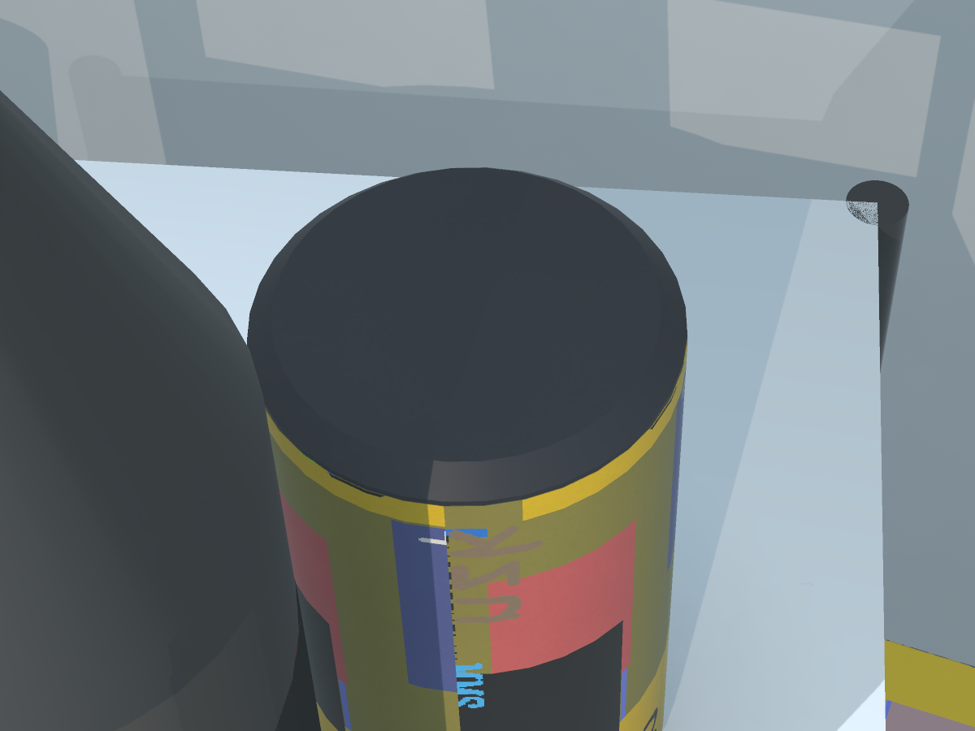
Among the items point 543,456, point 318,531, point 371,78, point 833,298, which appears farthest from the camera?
point 371,78

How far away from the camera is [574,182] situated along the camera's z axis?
1.03 metres

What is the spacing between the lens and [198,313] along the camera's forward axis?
0.23m

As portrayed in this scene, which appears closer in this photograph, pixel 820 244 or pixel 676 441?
pixel 676 441

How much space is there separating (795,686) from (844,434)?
6.3 centimetres

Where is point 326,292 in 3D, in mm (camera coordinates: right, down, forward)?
(-24, -11, 328)

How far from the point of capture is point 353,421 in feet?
1.02

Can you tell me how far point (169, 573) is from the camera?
213 mm

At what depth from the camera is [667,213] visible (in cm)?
50.4

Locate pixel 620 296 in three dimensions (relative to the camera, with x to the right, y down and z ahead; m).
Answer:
(0.020, -0.010, 0.326)

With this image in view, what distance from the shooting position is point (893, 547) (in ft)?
3.78

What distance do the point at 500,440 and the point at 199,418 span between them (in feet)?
0.32

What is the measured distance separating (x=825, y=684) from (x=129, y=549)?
241 millimetres

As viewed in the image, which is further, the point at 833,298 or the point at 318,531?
the point at 833,298

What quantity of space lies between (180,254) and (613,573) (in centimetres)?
19.6

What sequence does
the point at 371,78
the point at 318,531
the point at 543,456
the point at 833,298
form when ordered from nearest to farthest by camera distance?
the point at 543,456 < the point at 318,531 < the point at 833,298 < the point at 371,78

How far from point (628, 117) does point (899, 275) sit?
0.14 m

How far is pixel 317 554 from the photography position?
1.098ft

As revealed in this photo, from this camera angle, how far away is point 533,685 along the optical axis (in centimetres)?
34.8

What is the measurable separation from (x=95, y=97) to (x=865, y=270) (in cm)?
70.4

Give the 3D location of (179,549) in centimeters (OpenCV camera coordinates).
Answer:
(-3.0, 1.8, 21.4)

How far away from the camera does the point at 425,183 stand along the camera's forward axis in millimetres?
342

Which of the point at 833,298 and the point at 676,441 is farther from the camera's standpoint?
the point at 833,298
